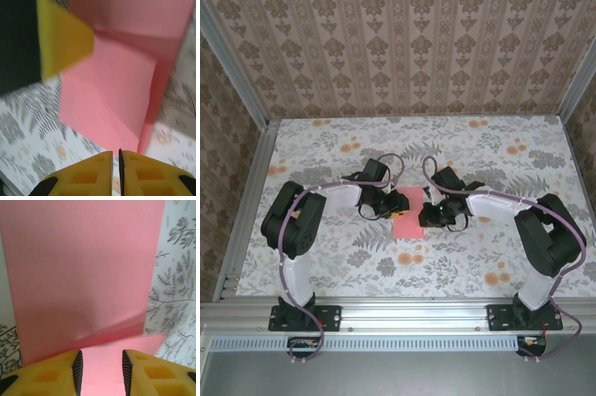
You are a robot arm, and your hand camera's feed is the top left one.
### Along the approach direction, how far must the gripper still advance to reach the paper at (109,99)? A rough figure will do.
~2 in.

